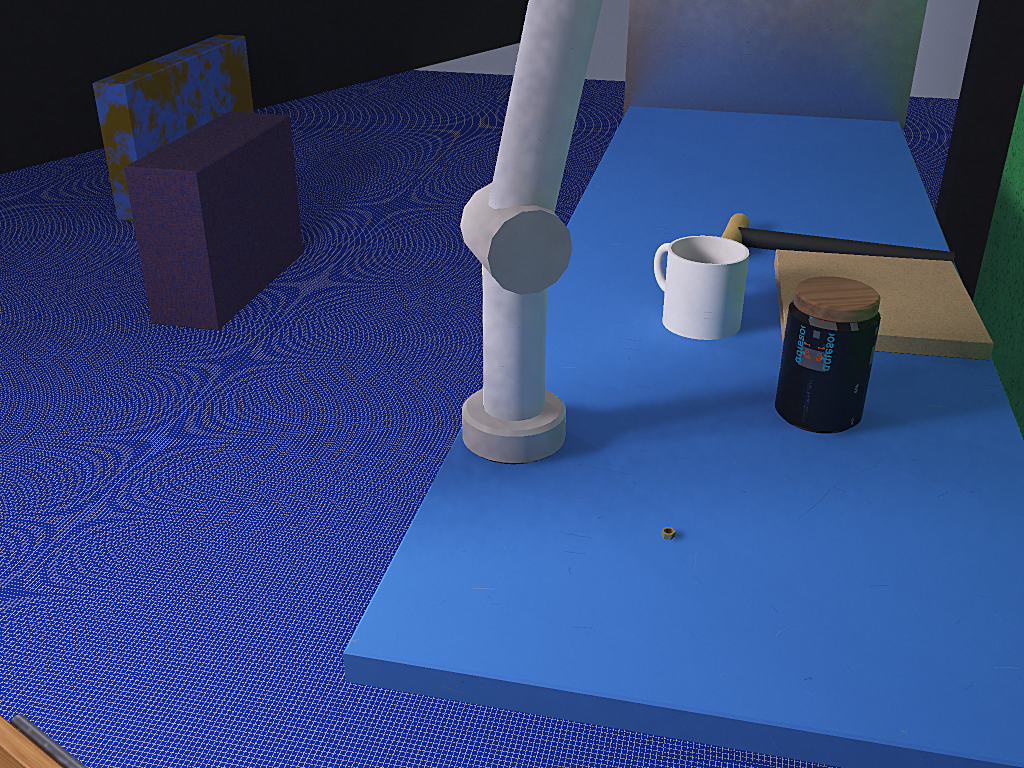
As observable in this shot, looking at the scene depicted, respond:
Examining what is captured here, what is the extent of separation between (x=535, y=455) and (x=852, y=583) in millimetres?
285

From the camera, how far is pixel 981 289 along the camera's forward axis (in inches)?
80.94

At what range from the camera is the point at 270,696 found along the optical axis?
166.7cm

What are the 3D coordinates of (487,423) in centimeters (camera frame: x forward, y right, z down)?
(91.4, -2.1, 3.5)

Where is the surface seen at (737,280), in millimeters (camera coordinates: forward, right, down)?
(1119, 242, -111)

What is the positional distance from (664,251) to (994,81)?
1674 millimetres

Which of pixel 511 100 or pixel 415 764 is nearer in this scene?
pixel 511 100

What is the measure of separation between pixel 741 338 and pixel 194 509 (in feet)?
4.448

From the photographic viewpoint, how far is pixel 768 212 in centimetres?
151.2

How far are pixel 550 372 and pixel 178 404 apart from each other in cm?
164.9

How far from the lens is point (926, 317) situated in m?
1.146

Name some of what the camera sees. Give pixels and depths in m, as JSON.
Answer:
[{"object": "box", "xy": [908, 301], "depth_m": 1.184}, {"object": "jar", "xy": [827, 354], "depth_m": 0.925}]

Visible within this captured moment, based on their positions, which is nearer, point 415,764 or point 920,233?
point 920,233

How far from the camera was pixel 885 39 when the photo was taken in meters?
1.908

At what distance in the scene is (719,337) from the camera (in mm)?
1143

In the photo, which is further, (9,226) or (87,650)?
(9,226)

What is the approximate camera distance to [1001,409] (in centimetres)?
101.0

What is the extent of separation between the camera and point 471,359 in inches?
106.55
